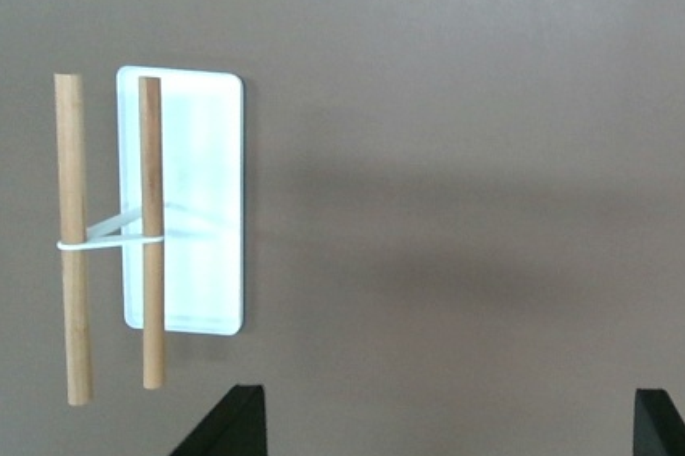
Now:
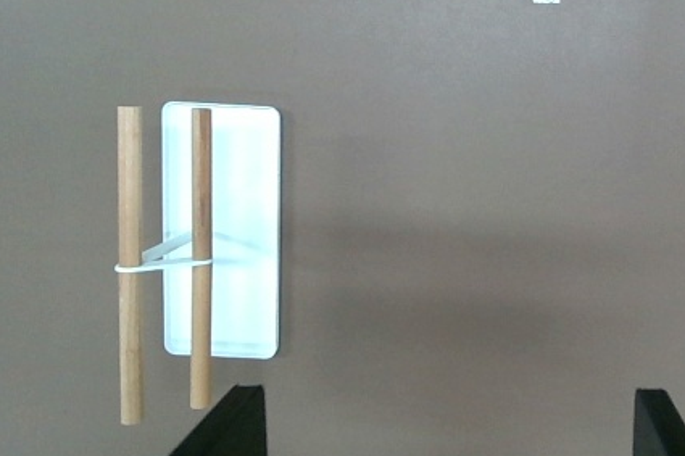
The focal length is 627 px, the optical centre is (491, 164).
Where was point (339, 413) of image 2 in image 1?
[305, 390]
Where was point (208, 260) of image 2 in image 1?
[160, 236]
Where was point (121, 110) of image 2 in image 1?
[58, 78]
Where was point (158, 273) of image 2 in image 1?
[113, 248]
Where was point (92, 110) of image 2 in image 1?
[43, 73]
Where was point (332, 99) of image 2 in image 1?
[298, 66]
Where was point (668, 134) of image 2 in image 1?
[652, 112]
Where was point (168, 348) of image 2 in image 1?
[130, 326]
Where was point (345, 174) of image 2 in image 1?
[311, 147]
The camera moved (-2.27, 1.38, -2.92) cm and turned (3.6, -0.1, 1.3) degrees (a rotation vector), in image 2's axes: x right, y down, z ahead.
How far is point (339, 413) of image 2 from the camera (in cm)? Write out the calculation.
Same point in image 1: (305, 390)
Lens distortion: small
With the camera's turn undone = (305, 390) rotated by (-3.6, 0.1, -1.3) degrees = (307, 440)
Parallax in x = 307 − 339 = -32 px
Pixels from centre = 307 − 491 = -184 px
Depth = (focal length × move right − pixels from centre × move ahead) ÷ parallax = (627 × (-2.27) − (-184) × (-2.92)) ÷ (-32) = (-1423.29 − 537.28) ÷ (-32) = -1960.57 ÷ (-32) = 61.3 cm
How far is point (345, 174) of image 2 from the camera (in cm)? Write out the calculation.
Same point in image 1: (311, 147)
Lens distortion: small
With the camera's turn undone = (311, 147) rotated by (-3.6, 0.1, -1.3) degrees = (312, 190)
Parallax in x = 312 − 345 = -33 px
Pixels from centre = 312 − 491 = -179 px
Depth = (focal length × move right − pixels from centre × move ahead) ÷ parallax = (627 × (-2.27) − (-179) × (-2.92)) ÷ (-33) = (-1423.29 − 522.68) ÷ (-33) = -1945.97 ÷ (-33) = 59.0 cm
